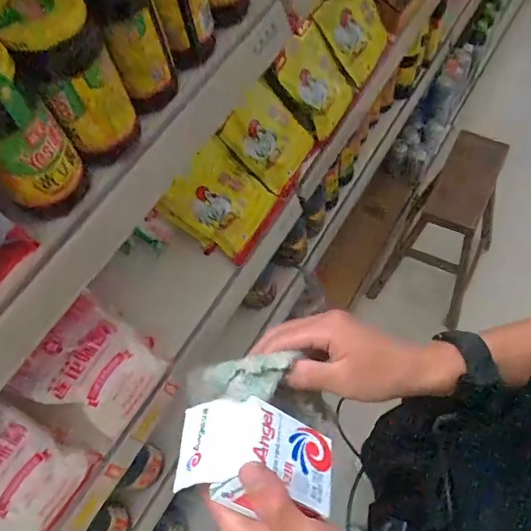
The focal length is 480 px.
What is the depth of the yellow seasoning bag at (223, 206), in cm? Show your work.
Edges: (178, 176), (253, 238)
Actual size ≈ 16.0 cm
Size in pixels = √((253 − 178)² + (238 − 176)²) = 97 px
Depth = focal length × actual size / size in pixels = 480 × 16.0 / 97 = 79.2 cm
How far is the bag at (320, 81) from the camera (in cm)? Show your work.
Edges: (289, 41), (339, 122)
Actual size ≈ 16.7 cm
Size in pixels = √((339 − 289)² + (122 − 41)²) = 95 px
Depth = focal length × actual size / size in pixels = 480 × 16.7 / 95 = 84.4 cm
